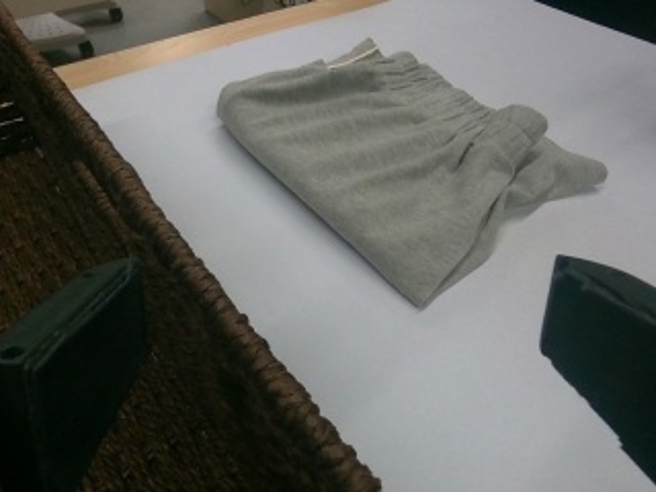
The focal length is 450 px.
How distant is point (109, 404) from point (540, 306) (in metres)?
0.240

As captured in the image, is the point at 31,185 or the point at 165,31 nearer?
the point at 31,185

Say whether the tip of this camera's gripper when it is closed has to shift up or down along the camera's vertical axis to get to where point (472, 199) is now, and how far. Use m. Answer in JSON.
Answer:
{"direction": "up", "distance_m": 0.035}

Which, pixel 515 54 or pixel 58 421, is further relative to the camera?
pixel 515 54

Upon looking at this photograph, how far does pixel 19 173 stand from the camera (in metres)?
0.295

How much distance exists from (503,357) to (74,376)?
21.5 centimetres

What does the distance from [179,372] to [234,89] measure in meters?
0.228

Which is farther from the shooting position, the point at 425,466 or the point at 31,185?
the point at 31,185

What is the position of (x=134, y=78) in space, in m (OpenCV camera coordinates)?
(-0.180, -0.155, 0.399)

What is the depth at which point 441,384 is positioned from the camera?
0.720ft

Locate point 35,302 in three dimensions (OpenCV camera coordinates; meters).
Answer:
(-0.156, 0.030, 0.227)

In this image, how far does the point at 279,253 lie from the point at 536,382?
0.153m

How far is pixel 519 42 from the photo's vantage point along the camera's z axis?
0.501 m

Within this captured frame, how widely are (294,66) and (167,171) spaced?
189 mm

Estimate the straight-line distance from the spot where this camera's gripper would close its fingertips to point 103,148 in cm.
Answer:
8.6

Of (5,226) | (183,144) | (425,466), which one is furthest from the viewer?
(183,144)

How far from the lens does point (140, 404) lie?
199 mm

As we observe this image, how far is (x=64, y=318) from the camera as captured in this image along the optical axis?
0.209 feet

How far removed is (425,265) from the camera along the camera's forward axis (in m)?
0.257

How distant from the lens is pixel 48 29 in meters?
1.595

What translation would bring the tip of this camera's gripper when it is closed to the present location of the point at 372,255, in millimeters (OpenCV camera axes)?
(22, -1, 154)

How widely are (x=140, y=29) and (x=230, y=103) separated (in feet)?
6.249

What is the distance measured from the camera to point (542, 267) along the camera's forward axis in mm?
276

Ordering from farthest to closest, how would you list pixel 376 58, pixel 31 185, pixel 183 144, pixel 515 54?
pixel 515 54 > pixel 376 58 > pixel 183 144 > pixel 31 185

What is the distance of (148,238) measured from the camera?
0.402 ft

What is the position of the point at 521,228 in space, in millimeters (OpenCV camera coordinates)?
(126, -11, 299)

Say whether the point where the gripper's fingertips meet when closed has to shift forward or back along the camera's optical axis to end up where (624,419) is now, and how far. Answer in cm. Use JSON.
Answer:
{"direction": "back", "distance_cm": 3.6}
